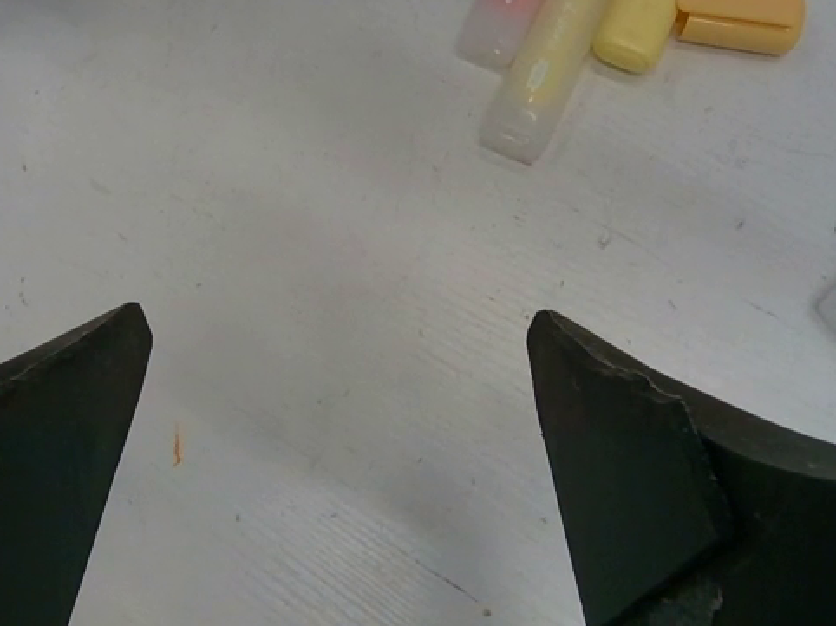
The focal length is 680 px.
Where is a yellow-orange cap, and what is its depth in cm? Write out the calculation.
Location: (732, 14)
Opposite edges: (677, 5), (802, 24)
Size in the image = √((802 - 677)² + (24 - 5)²) = 126 px
Actual size ≈ 4.3 cm
Distance from the camera = focal length · actual size / size in the image = 680 · 4.3 / 126 = 23.2 cm
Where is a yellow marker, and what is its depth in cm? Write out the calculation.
Location: (535, 92)
Opposite edges: (534, 23), (587, 49)
Size in the image = √((587 - 534)² + (49 - 23)²) = 59 px
Actual size ≈ 2.2 cm
Distance from the camera = focal length · actual size / size in the image = 680 · 2.2 / 59 = 25.4 cm
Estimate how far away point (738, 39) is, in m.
0.242
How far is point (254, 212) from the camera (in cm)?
26.5
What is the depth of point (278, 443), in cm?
24.4
